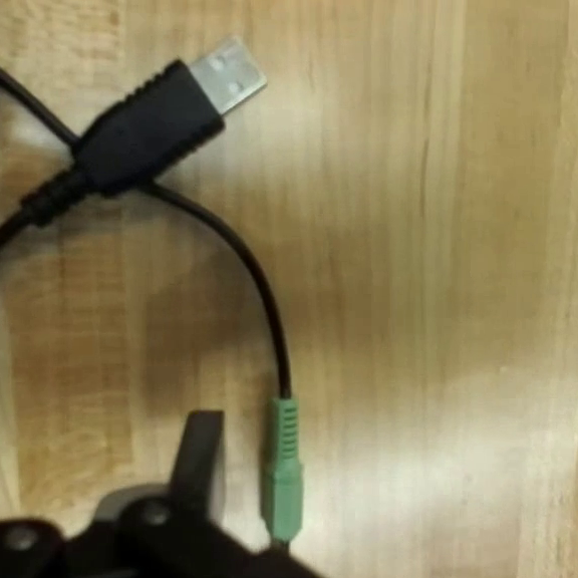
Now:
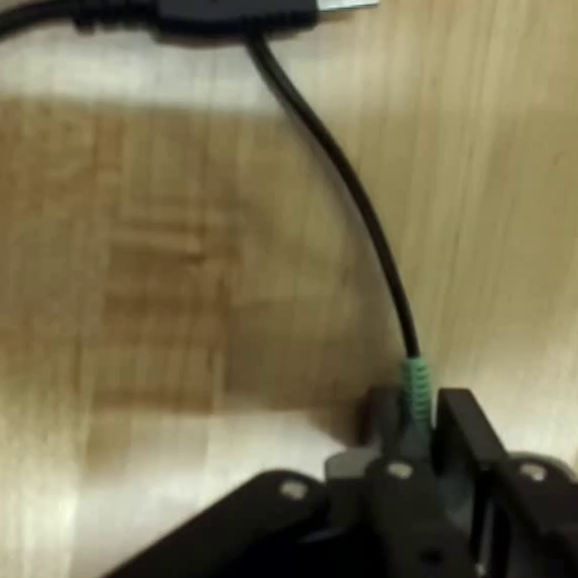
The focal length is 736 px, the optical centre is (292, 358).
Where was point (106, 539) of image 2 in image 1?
out of view
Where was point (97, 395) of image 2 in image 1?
out of view
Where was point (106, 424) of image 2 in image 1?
out of view
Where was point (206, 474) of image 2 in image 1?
out of view
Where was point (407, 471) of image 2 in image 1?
on the gripper
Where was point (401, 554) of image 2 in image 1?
on the gripper
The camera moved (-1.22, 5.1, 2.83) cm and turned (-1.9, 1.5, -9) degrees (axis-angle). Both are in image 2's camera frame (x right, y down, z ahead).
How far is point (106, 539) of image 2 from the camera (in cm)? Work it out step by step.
Same point in image 1: out of view, so can't triangulate
Depth by eye ≈ 17.1 cm
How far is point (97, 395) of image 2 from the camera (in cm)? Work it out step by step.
Same point in image 1: out of view, so can't triangulate
Depth by eye ≈ 16.2 cm
